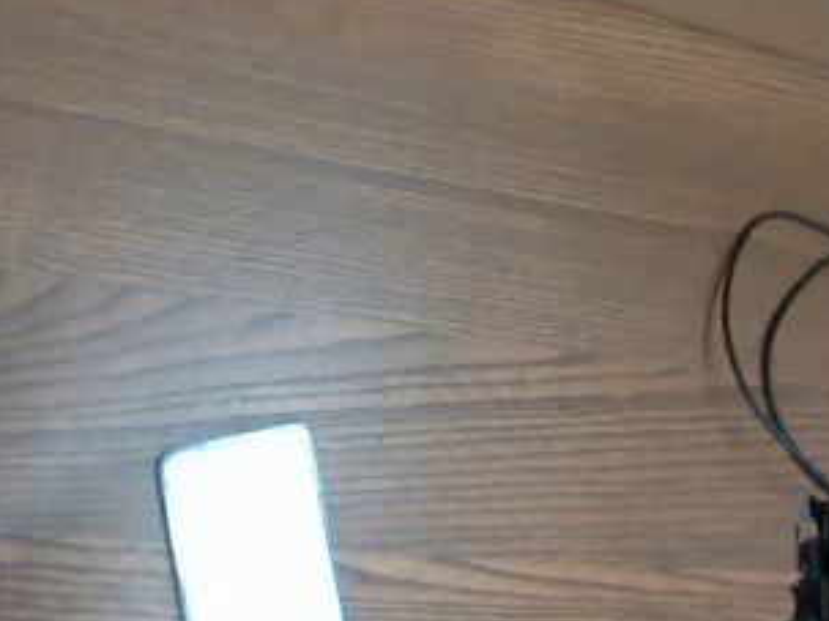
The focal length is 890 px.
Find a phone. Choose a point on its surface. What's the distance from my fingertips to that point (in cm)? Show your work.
Where the fingertips would meet: pixel (376, 559), depth ≈ 9.5 cm
Phone: pixel (247, 515), depth ≈ 42.9 cm
Ahead = object depth - fingertip depth = 42.9 - 9.5 = 33.4 cm
Right of the fingertips ≈ -6.6 cm
Down from the fingertips ≈ 9.7 cm
Distance = √(ahead² + right² + down²) = √(33.4² + (-6.6)² + 9.7²) = 35.4 cm
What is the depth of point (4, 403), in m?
0.41
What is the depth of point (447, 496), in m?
0.48
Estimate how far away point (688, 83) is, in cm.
63.0
